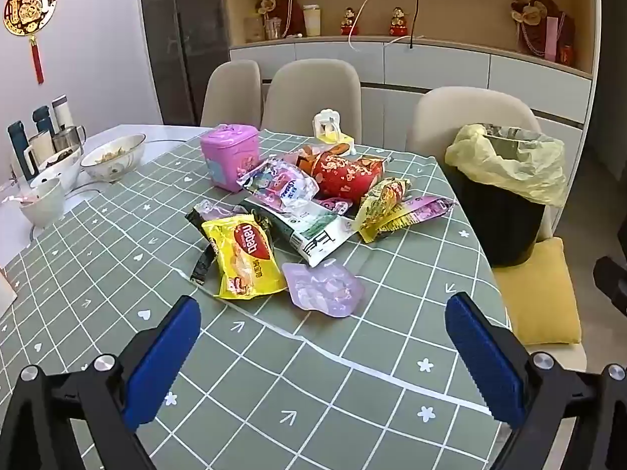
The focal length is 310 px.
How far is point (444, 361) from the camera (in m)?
0.232
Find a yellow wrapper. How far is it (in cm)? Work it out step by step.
Position in the image: (245, 258)
Endpoints: (217, 262), (270, 250)
Span in the image = √((270 - 217)² + (262 - 250)²) = 54 px
Physical span ≈ 6.0 cm
Depth = focal length · physical span / span in the image = 310 · 6.0 / 54 = 34.4 cm
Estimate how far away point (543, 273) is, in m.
0.537
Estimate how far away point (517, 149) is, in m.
0.445
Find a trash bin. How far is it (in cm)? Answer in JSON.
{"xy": [509, 172], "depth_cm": 43.0}
